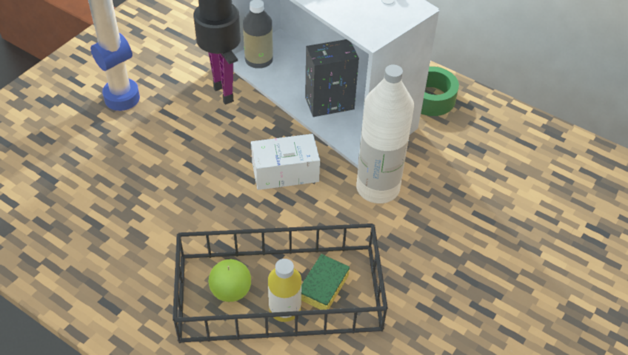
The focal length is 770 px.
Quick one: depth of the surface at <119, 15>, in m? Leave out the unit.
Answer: 1.89
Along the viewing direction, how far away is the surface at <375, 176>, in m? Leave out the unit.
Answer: 1.46
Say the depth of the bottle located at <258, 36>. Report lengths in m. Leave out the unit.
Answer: 1.69
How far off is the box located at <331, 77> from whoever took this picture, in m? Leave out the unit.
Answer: 1.58
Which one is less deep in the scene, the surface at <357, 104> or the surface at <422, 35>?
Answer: surface at <422, 35>
